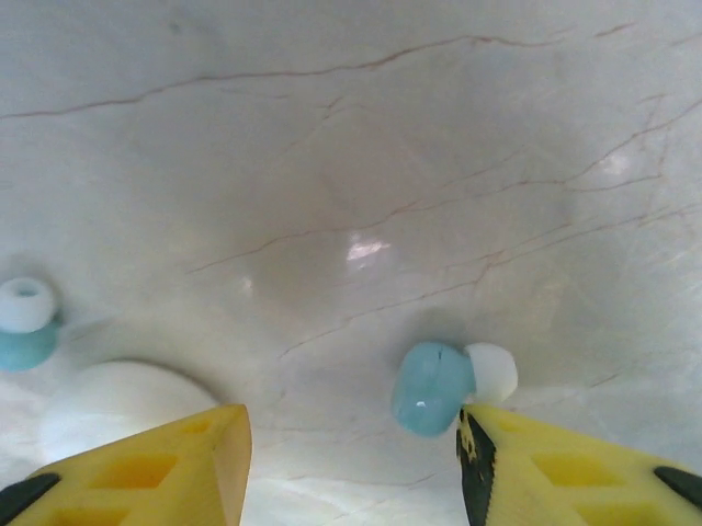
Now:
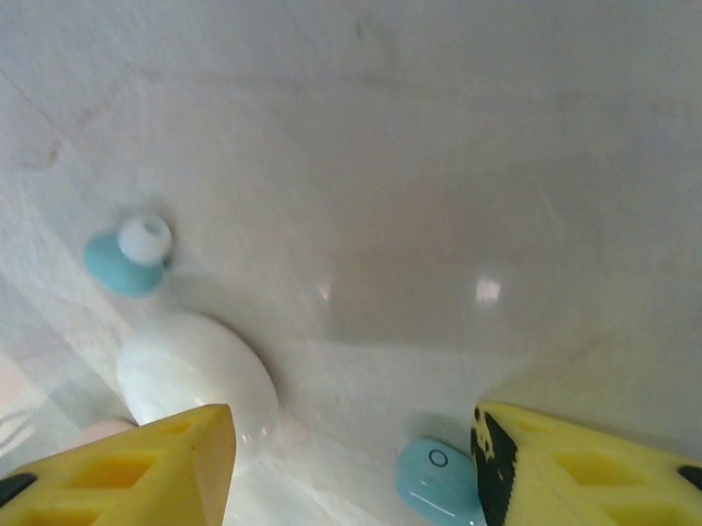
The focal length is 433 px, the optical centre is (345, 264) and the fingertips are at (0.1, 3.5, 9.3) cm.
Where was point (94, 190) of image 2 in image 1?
out of view
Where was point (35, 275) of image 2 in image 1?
out of view
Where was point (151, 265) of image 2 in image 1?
[40, 329]
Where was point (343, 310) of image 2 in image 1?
[259, 309]
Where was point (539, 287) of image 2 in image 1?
[430, 232]
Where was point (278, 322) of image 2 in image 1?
[200, 341]
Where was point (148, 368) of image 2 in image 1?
[79, 434]
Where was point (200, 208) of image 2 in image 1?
[73, 254]
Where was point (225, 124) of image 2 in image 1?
[67, 160]
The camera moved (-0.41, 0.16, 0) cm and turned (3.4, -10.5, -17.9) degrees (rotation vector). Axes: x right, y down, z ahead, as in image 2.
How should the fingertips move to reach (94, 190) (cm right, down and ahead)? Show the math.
Match in image 1: out of view, so can't triangulate
Depth ~ 11.9 cm
Right of the camera = (x - centre x) * depth / focal length = (94 - 345) * 11.9 / 433 = -6.9 cm
Down from the camera = (y - centre y) * depth / focal length = (190 - 264) * 11.9 / 433 = -2.0 cm
Offset = (right, down, depth) - fingertips = (-6.9, -2.0, 11.9) - (0.1, 3.5, 9.3) = (-7.0, -5.5, 2.6) cm
Between the fingers? no
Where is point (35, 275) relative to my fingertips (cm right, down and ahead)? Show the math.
Match in image 1: out of view, so can't triangulate
Depth ~ 15.9 cm
Right of the camera ~ -11.6 cm
Down from the camera ~ 0.4 cm
Offset = (right, down, depth) - fingertips = (-11.6, 0.4, 15.9) - (0.1, 3.5, 9.3) = (-11.7, -3.1, 6.6) cm
Between the fingers? no
